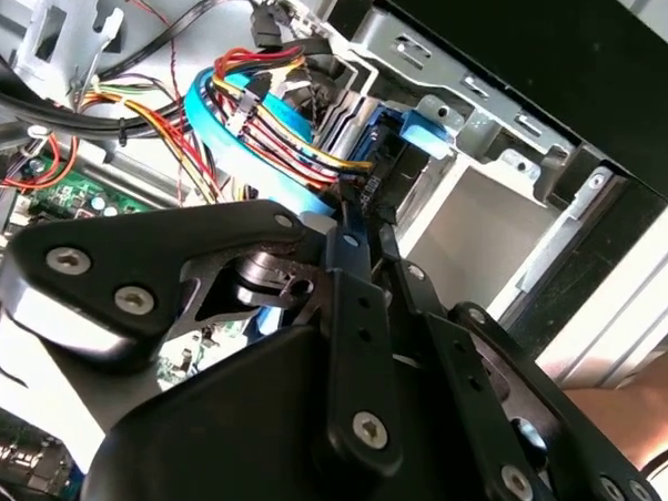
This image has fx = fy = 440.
How far off is the surface at <235, 287> from whoever took this picture? Looks like 4.3 inches.
From this vantage point, how far off is the surface at <446, 120>? Approximately 5.8 inches.
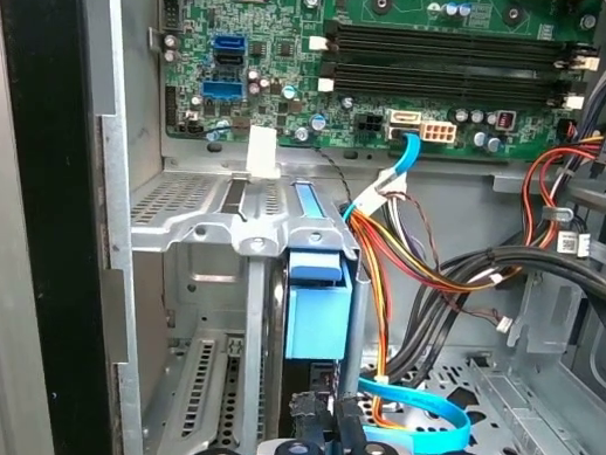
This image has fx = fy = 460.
How far off is the surface at <253, 255> from whoever took this picture? Looks like 5.8 inches.
From this vantage point, how far off is the surface at <491, 204>? Approximately 12.4 inches.
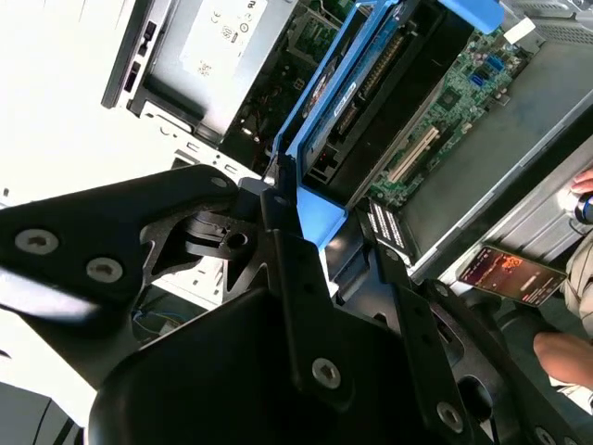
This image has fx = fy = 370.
How far off is the surface at <204, 184> from whoever took this picture? Looks like 4.0 inches.
From this vantage point, how far off is the surface at <94, 226>? Approximately 2.9 inches.
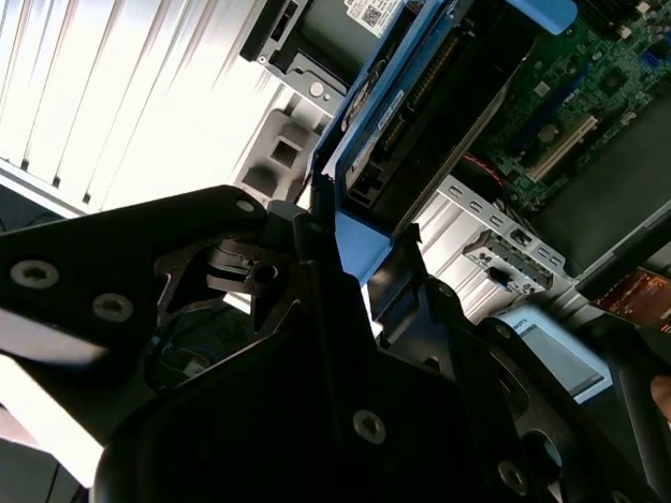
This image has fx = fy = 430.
How far off is the surface at <637, 185> from whoever took this picture? Looks like 15.0 inches.
From this vantage point, how far off is the surface at <487, 261>? Approximately 16.1 inches.
